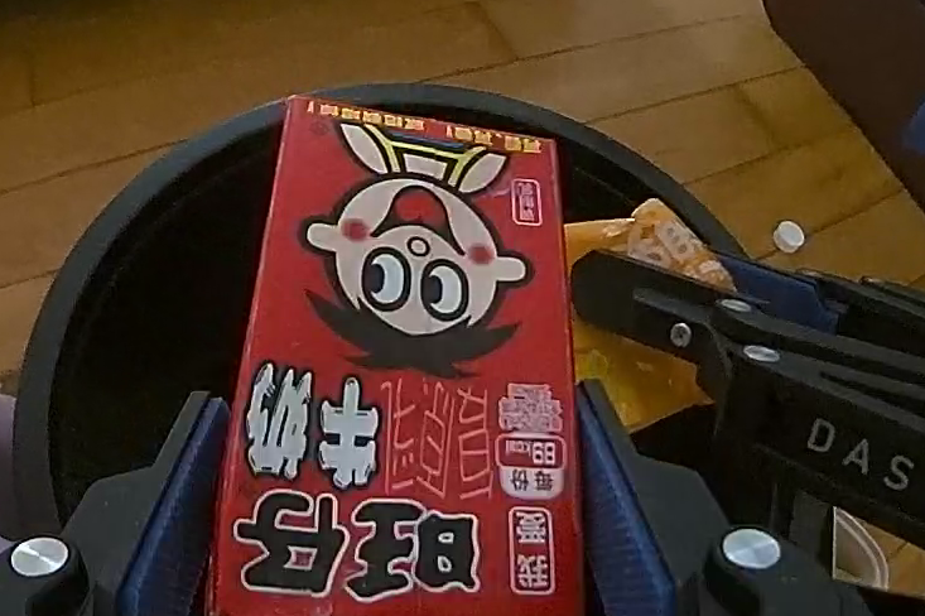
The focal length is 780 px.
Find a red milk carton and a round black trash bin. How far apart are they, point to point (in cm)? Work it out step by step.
Red milk carton: pixel (401, 472), depth ≈ 10.2 cm
Round black trash bin: pixel (143, 318), depth ≈ 28.6 cm
Offset across the image ≈ 9.8 cm
Depth offset = 28.6 − 10.2 = 18.4 cm
Total distance = √(offset across the image² + depth offset²) = √(9.8² + 18.4²) = 20.8 cm
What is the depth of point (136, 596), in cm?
7.3
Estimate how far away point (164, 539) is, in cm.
8.4
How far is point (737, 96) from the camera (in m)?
1.033
